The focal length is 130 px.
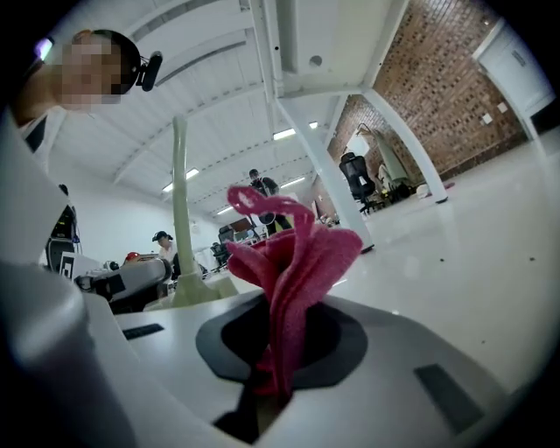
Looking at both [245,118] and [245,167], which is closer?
[245,118]

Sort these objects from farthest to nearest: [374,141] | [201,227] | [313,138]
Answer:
[201,227], [374,141], [313,138]

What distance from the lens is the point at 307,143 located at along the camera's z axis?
401mm

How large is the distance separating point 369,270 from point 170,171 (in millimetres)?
4386

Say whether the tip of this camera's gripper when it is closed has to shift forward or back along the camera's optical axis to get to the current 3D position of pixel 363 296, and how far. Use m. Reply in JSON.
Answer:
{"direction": "forward", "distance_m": 0.063}

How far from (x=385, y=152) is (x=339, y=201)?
2125mm

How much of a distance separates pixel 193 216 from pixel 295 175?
4682 millimetres

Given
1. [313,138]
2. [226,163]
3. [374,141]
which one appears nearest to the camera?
[313,138]

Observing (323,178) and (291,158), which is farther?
(291,158)

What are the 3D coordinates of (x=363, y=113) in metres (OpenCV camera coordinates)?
(1.638, -2.264, 1.948)

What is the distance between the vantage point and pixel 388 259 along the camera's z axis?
23.8cm

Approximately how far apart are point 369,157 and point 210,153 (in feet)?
12.76

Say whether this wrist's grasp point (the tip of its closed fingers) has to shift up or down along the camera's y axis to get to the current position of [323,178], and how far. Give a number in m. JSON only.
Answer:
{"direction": "up", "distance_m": 0.201}

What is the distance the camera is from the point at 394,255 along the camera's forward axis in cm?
23.5

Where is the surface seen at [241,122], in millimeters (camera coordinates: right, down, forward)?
(-929, -2334, 2484)

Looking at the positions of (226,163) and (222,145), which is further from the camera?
(226,163)

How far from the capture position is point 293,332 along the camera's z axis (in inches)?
2.99

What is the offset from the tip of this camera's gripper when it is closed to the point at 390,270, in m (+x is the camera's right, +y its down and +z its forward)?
(0.201, 0.030, 0.085)

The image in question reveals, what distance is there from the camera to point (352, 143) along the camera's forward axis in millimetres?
2261

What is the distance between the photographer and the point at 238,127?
8.483ft

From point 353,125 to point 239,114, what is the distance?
2559 mm

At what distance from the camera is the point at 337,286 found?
0.24 metres

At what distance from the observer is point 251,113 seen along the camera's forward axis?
2.35 metres

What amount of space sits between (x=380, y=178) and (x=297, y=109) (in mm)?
2056

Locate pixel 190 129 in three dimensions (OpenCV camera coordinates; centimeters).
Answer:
(-192.8, -199.6, 205.4)

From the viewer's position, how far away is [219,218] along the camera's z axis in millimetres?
6160

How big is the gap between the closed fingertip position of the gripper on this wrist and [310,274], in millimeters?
44
